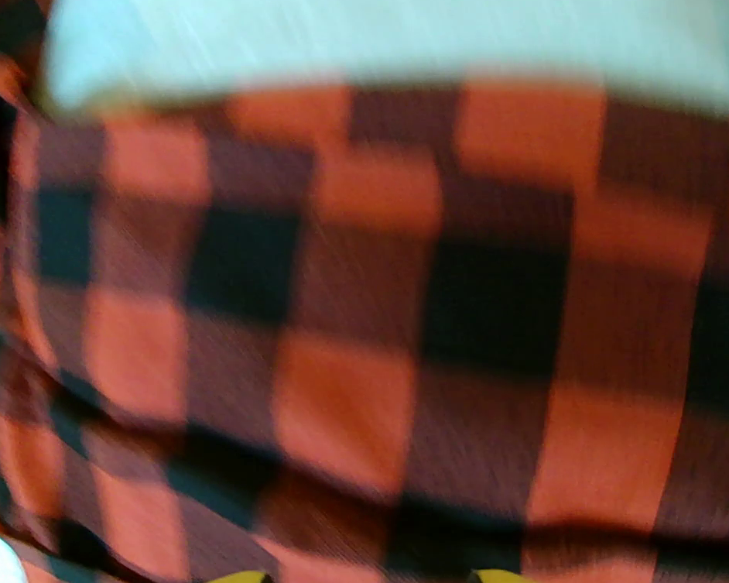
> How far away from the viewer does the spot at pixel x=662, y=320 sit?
117 mm
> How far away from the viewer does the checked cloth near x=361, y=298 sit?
145 mm
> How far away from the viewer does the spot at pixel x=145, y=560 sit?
163 mm
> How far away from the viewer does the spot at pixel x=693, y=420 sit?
110 mm
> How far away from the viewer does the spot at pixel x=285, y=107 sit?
161 mm
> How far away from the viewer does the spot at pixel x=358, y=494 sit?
141 mm
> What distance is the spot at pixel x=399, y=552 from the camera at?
131 mm
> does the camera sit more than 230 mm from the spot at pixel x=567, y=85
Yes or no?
no
